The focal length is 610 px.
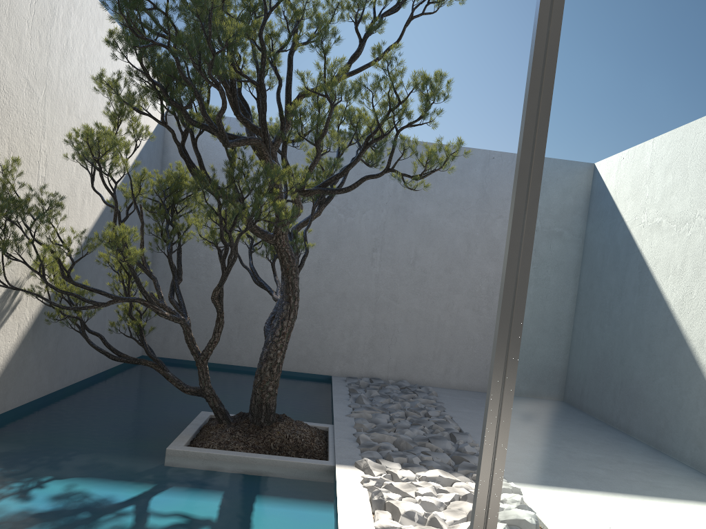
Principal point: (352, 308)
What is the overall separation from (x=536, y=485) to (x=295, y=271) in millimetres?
3078

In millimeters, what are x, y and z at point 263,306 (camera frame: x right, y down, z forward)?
(-1016, -29, 6886)

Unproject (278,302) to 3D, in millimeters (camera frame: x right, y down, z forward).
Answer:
(-508, -41, 4141)

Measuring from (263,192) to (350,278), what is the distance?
3813mm

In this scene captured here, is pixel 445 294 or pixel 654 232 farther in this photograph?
pixel 445 294

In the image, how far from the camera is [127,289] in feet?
13.4

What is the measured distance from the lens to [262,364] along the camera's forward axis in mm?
3894

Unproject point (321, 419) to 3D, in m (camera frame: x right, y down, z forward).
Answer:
(-0.26, 0.90, 4.98)

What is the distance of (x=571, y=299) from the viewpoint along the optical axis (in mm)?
1069

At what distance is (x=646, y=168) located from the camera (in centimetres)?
106

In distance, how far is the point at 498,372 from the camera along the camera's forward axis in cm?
106

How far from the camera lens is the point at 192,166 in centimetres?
354

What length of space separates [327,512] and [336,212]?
14.4 ft

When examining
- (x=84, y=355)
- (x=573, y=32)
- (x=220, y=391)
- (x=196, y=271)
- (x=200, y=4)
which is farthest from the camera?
(x=196, y=271)

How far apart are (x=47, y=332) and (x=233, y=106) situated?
7.30ft

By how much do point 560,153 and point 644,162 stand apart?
0.49 ft

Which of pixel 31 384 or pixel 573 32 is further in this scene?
pixel 31 384

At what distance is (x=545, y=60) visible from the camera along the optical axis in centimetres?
104

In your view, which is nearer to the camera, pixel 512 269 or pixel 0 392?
pixel 512 269

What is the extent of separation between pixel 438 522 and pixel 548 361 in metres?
1.97

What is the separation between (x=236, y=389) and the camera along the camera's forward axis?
579cm

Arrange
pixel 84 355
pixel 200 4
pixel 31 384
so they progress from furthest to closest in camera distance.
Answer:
1. pixel 84 355
2. pixel 31 384
3. pixel 200 4

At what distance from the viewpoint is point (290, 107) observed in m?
3.30
